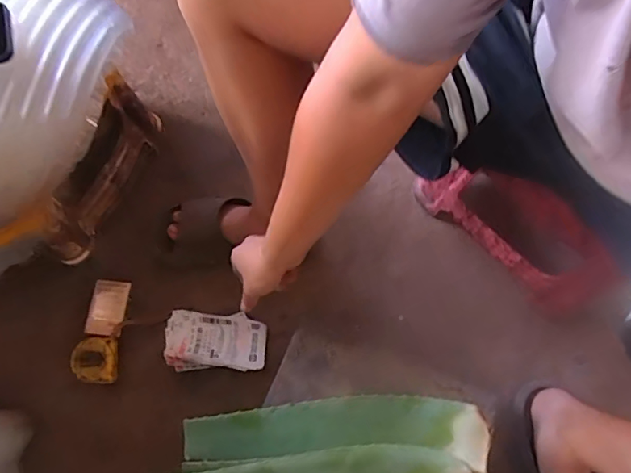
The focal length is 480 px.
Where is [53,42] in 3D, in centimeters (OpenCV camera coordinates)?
(-32.9, -24.4, 60.8)

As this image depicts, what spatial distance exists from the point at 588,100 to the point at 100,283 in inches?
29.35

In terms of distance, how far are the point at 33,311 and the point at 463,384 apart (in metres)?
0.698

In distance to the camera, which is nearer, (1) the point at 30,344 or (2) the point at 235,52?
(2) the point at 235,52

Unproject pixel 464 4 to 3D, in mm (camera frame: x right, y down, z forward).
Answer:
(89, -138, 289)

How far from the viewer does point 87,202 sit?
768 mm

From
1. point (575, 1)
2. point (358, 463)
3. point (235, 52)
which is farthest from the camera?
point (358, 463)

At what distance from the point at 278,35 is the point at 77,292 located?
0.587 meters

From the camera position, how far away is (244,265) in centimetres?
60.9

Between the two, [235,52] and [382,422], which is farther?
[382,422]

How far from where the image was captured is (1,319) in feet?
2.591

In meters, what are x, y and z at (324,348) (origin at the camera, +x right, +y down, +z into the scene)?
(0.014, 0.166, 0.720)

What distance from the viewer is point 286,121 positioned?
1.944 feet

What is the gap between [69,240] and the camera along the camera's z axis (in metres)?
0.776

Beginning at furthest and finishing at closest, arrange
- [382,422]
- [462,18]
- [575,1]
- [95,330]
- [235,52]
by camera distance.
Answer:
[95,330] > [382,422] > [235,52] > [462,18] > [575,1]

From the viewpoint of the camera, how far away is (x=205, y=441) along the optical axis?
2.064 feet

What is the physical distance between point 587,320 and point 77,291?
31.74 inches

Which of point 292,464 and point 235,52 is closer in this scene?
point 235,52

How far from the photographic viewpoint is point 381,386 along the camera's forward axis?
68.8 cm

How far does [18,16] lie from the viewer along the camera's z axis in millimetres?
595

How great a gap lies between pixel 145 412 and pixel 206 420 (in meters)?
0.174

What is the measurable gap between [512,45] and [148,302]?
0.645 metres

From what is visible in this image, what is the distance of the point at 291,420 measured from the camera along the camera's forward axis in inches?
24.96
